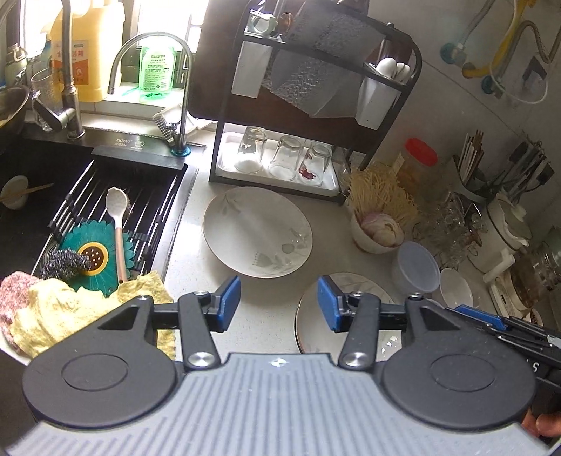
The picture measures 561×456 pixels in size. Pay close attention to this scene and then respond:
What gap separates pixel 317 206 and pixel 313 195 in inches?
1.05

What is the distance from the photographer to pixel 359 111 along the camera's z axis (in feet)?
1.396

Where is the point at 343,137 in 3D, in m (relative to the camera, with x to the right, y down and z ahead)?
(0.133, -0.176, 0.525)

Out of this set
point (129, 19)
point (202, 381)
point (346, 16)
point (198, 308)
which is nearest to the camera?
point (202, 381)

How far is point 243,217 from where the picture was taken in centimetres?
47.1

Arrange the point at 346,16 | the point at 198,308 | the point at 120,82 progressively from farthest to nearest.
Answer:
the point at 120,82 → the point at 346,16 → the point at 198,308

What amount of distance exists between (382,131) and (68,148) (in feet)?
2.270

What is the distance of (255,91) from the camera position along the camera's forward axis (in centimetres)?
37.9

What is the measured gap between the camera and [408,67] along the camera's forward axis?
367 millimetres

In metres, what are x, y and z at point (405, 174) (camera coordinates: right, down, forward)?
(0.317, -0.117, 0.605)

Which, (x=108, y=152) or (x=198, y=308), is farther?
(x=108, y=152)

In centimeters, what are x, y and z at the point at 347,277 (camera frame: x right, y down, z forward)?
(10.9, 9.2, 40.6)

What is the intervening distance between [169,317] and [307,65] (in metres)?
0.385

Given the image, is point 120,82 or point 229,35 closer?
point 229,35

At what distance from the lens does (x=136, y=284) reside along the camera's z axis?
341mm

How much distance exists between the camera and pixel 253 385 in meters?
0.051

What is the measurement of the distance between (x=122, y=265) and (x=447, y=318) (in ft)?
1.544

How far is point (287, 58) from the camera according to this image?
336 mm

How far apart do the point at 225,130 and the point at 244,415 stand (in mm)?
605

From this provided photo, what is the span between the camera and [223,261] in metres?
0.366

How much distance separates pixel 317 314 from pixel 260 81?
37.0 cm

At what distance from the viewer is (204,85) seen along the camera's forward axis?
44.4cm

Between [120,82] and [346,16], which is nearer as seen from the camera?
[346,16]
